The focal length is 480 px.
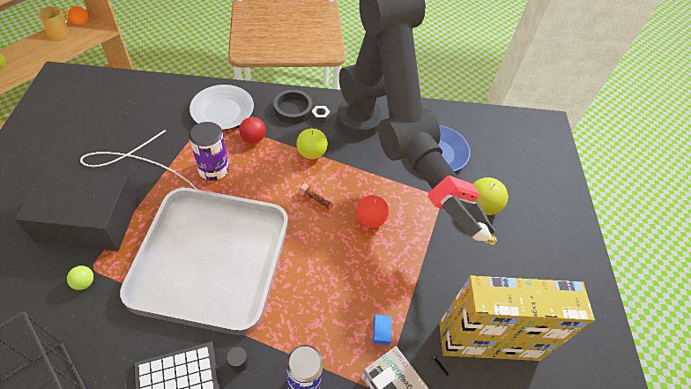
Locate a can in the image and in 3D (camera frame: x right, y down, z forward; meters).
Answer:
(304,372), at (-0.059, 0.253, 0.683)

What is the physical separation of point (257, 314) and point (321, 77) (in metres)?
1.758

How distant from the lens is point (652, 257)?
6.352ft

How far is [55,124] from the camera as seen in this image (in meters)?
1.082

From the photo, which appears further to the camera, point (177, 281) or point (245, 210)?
point (245, 210)

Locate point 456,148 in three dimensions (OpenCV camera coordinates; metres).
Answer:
(0.258, -0.108, 1.126)

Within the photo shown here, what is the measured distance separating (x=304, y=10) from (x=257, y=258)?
134.9 cm

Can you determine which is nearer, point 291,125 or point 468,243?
point 468,243

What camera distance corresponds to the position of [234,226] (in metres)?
0.961

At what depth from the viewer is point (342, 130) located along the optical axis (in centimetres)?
113.3

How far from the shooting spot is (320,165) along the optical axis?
1.074m

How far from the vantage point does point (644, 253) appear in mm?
1943

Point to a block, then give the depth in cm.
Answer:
(382, 330), 84.5 cm

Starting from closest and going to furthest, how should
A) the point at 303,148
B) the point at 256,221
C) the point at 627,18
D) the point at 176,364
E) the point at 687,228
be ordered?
1. the point at 176,364
2. the point at 256,221
3. the point at 303,148
4. the point at 627,18
5. the point at 687,228

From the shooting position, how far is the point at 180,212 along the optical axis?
3.183 ft

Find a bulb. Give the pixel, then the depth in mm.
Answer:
(485, 235), 792 mm

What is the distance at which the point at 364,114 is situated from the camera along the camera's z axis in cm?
109.7

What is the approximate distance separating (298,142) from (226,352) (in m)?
0.459

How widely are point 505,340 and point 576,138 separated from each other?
1.797 meters

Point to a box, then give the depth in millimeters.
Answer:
(514, 317), 699 millimeters

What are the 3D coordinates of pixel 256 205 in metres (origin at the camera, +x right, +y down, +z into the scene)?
(-0.184, 0.022, 0.974)
